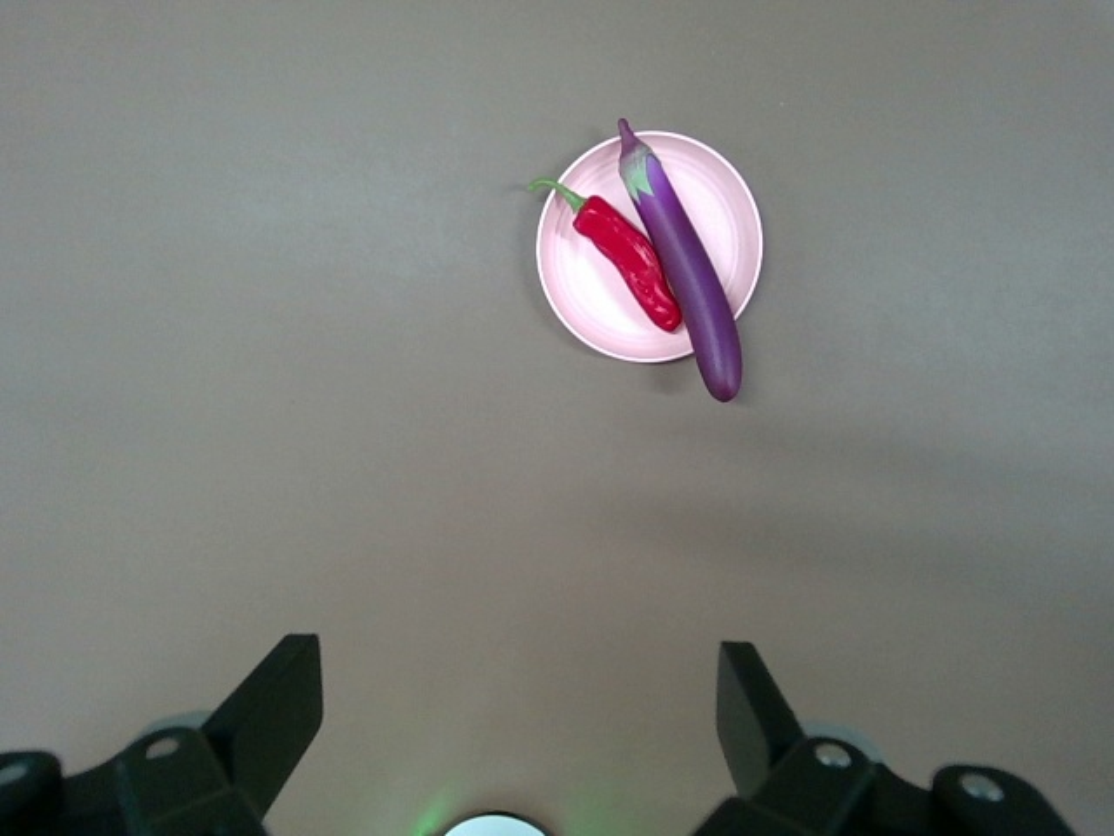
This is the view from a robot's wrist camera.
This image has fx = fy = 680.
Find the distance between the pink plate at x=589, y=296 and the purple eggplant at x=690, y=274. Roughly is fine. Say it as you would aloud.
ten centimetres
longest dimension the purple eggplant
Roughly is fine. Say it as you would aloud.
twenty-five centimetres
Quick check: width of the purple eggplant? Roughly is fine. Say it as you would aloud.
four centimetres
